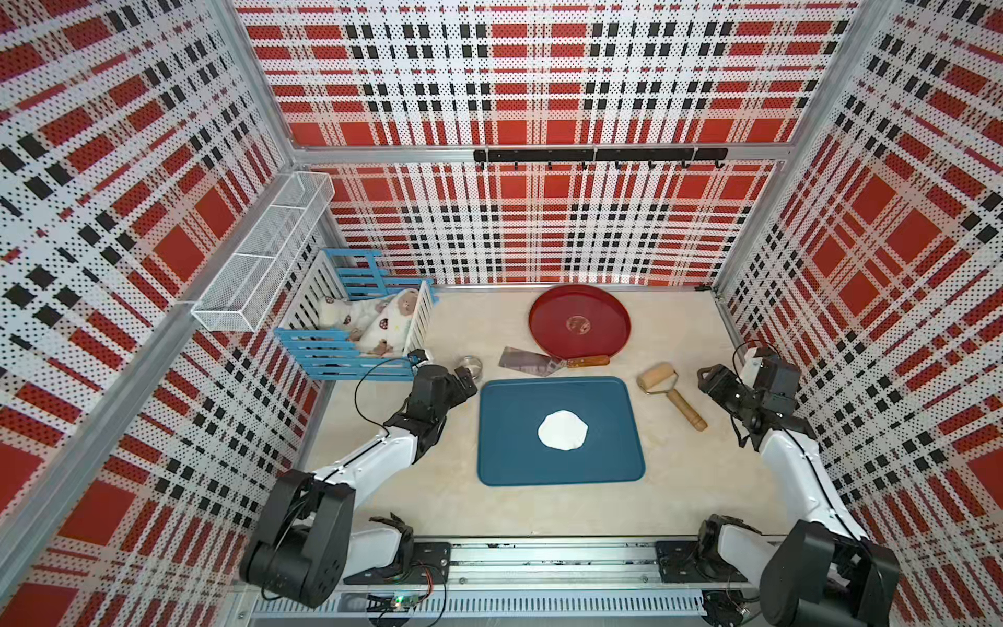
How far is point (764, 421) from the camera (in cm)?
59.6
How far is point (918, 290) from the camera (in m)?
0.65
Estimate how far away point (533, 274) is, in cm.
127.9
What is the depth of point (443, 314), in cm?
116.9
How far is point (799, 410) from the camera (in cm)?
93.2
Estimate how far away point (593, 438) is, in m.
0.91
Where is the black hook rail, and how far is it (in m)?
(683, 155), 0.905 m
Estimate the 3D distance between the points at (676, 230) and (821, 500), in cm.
84.1
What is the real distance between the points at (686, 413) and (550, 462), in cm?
35.5
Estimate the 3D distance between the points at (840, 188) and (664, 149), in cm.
37.3
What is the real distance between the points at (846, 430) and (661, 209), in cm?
67.4
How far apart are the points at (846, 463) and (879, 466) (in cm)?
7.6
